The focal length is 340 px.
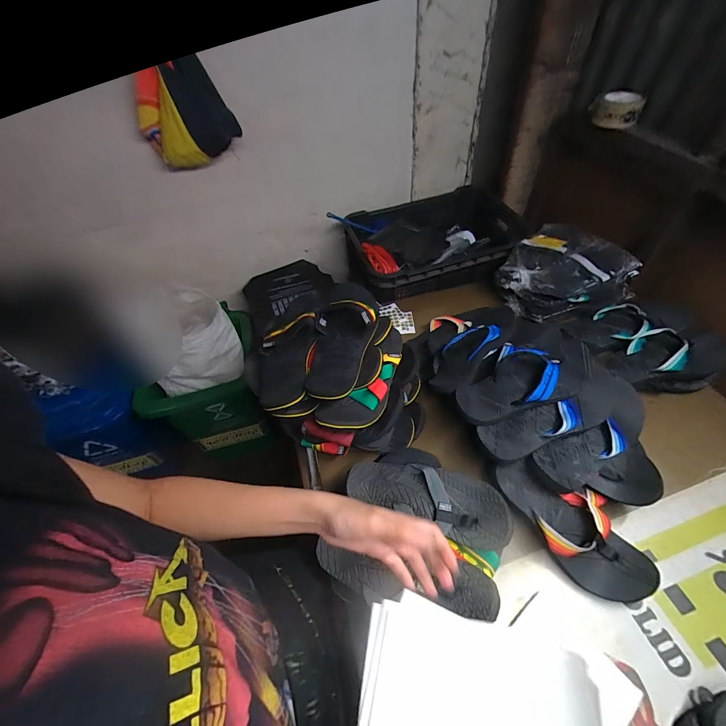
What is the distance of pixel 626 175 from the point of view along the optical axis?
988 mm

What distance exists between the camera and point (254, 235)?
1173 mm

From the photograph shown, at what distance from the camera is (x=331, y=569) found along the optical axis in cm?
50.5

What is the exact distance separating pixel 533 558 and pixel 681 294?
2.211 feet

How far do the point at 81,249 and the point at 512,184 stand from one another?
59.75 inches

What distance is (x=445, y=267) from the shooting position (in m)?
0.993

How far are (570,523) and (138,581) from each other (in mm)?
601

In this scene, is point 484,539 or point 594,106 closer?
point 484,539

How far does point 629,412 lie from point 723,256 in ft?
1.262

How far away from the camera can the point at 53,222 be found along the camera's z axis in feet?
3.669

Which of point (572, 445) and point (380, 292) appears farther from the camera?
point (380, 292)

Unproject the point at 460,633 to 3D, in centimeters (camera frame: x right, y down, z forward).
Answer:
(8.0, 22.1, 27.4)

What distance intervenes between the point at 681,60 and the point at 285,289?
1.146m

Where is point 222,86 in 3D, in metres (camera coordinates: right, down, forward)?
(-0.352, -0.692, 0.840)

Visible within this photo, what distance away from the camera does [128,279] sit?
119.9cm

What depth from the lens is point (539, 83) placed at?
951 mm

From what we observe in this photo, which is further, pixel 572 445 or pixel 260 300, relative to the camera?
pixel 260 300

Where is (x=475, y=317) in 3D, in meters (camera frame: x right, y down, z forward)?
(0.288, -0.117, 0.859)

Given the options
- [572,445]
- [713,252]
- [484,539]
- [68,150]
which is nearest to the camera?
[484,539]

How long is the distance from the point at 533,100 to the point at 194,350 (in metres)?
1.218

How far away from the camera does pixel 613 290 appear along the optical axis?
847 millimetres

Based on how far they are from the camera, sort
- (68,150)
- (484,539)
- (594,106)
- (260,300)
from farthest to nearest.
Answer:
(260,300) → (68,150) → (594,106) → (484,539)

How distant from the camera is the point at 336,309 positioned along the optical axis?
0.621 meters
